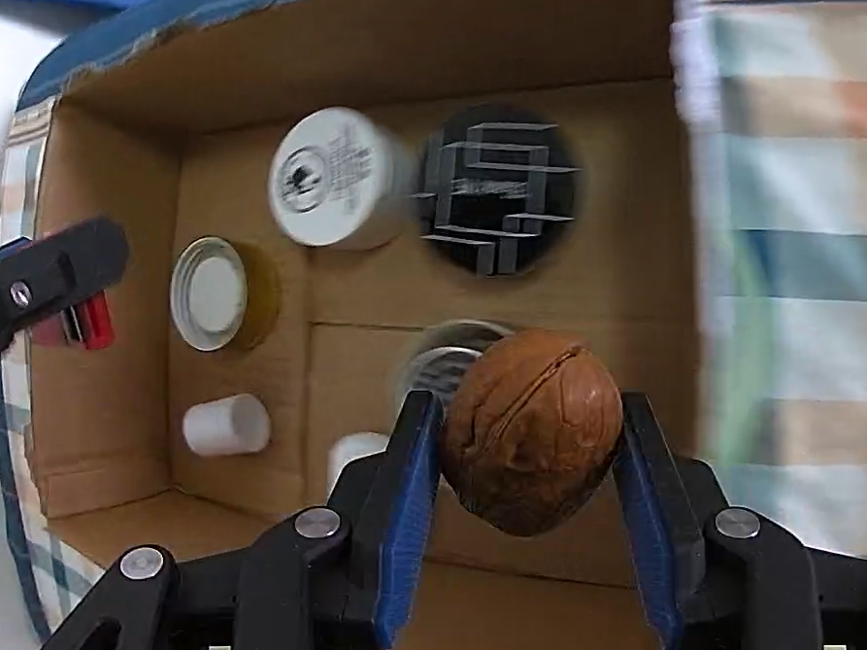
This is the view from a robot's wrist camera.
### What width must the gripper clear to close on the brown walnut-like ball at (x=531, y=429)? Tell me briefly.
For the brown walnut-like ball at (x=531, y=429), the width is 3.0 cm.

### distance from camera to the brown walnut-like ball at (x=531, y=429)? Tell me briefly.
The distance from the camera to the brown walnut-like ball at (x=531, y=429) is 9.5 cm.

